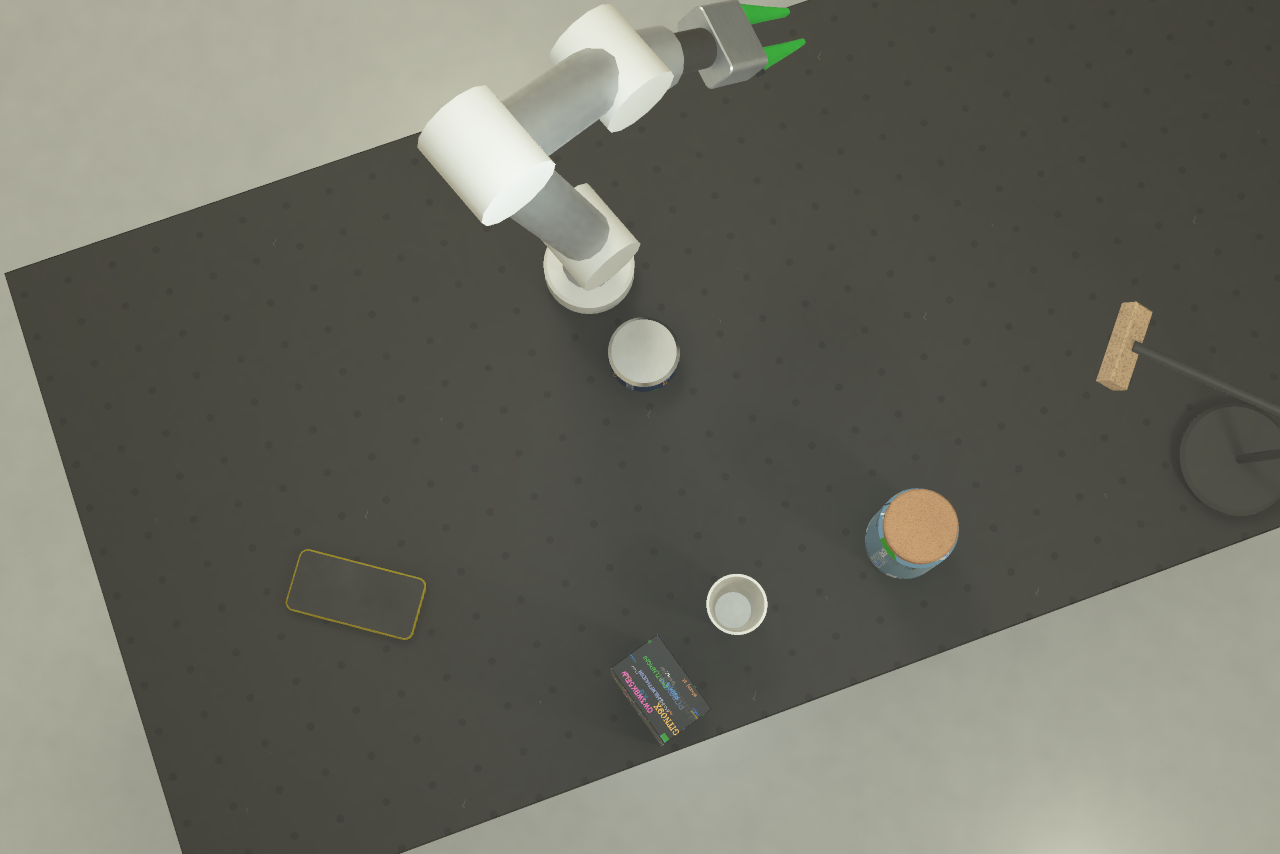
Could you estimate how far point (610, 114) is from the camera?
5.473 ft

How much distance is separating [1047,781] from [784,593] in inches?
37.15

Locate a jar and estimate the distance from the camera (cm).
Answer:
(912, 533), 193.7 cm

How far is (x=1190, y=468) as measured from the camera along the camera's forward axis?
207.4cm

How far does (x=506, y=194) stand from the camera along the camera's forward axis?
1.516 m

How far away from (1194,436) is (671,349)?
625 mm

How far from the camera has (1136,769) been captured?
2.793m

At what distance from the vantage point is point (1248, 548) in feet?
9.391

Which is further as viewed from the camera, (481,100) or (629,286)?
(629,286)

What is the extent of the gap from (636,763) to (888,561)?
0.369 metres

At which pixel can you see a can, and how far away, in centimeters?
(643, 354), 207.8 centimeters

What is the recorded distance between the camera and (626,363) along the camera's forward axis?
207.5 cm

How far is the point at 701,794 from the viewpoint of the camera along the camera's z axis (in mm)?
2781

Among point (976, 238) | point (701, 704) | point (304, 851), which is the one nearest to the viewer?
point (701, 704)

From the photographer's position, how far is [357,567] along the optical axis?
2.054 meters

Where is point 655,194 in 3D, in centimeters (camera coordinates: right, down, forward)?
(1.9, -28.4, 215.2)

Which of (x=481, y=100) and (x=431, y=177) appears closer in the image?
(x=481, y=100)

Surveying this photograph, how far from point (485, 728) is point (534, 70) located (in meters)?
1.371

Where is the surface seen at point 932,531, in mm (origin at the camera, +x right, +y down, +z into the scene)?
(321, 115, 1938)
